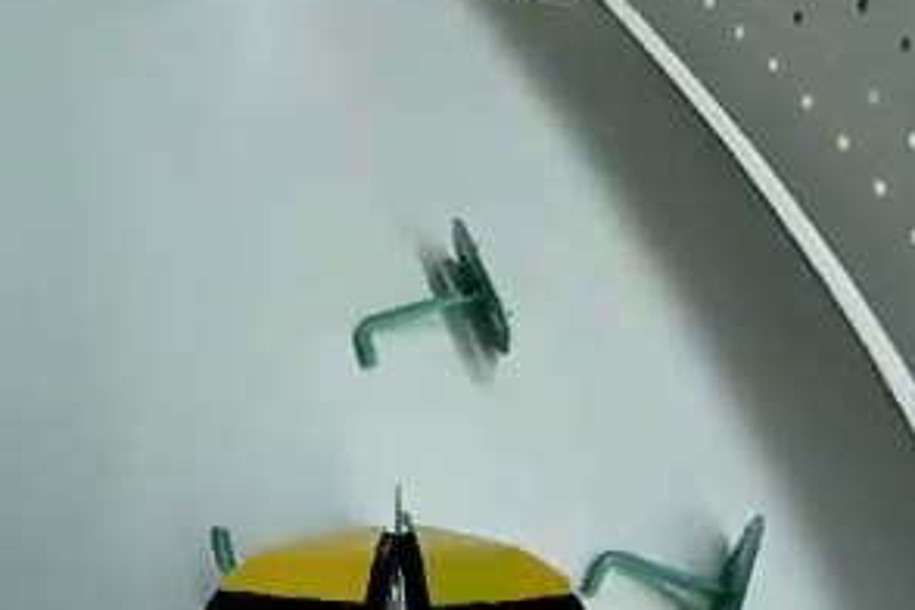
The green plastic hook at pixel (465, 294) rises 1.5 cm from the table.
